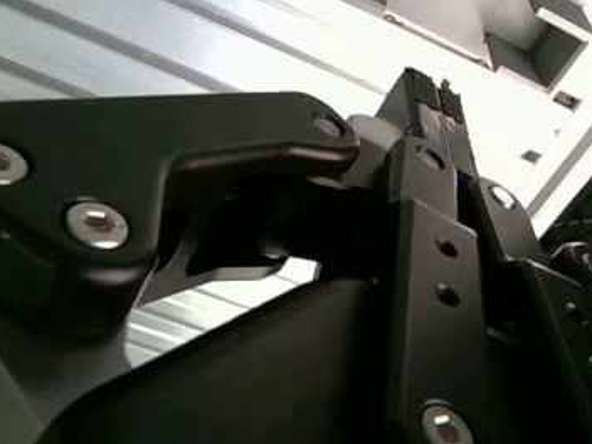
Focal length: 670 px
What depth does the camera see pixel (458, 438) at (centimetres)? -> 6.8 centimetres.
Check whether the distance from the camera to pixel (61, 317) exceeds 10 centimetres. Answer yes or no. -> No.
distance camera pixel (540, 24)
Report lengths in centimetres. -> 33.5 centimetres.
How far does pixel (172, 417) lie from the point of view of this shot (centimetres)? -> 6.5 centimetres.
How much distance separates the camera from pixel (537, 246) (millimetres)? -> 125 millimetres.
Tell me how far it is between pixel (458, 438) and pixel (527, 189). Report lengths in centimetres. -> 36.2 centimetres.
